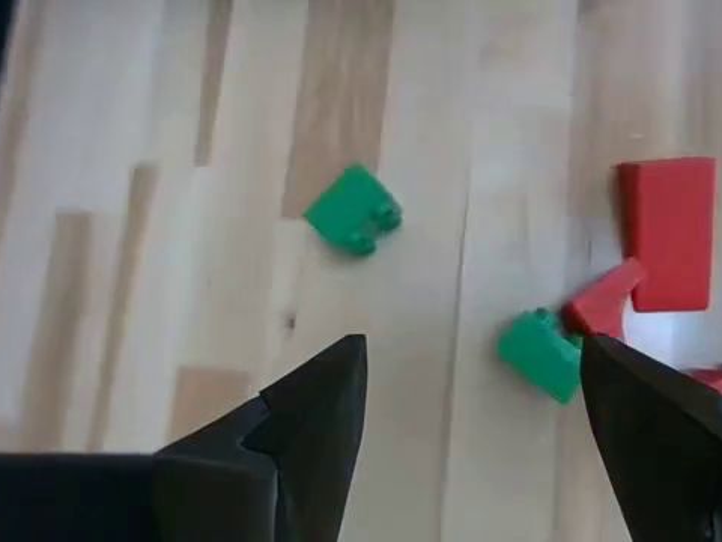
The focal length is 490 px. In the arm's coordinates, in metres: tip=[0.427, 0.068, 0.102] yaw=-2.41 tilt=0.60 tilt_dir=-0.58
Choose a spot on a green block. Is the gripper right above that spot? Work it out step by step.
Green block: at (540, 357)
Going straight down, the gripper lands at: (488, 368)
Offset right in the image ≈ 0.020 m
Offset up in the image ≈ 0.002 m
Image right, in the arm's axes = (cos(yaw), sin(yaw)) = (cos(-2.41), sin(-2.41)) = (-0.744, -0.668)
Image up, in the arm's axes = (-sin(yaw), cos(yaw)) = (0.668, -0.744)
Move = offset right × image right + offset up × image up = 0.020 × (-0.744, -0.668) + 0.002 × (0.668, -0.744) = (-0.014, -0.015) m
Goal = tip + move = (0.427, 0.068) + (-0.014, -0.015) = (0.413, 0.053) m
Distance to move = √((-0.014)² + (-0.015)²) = 0.021 m
Lined up (within 0.02 m)? 0.021 ≥ 0.02, so no
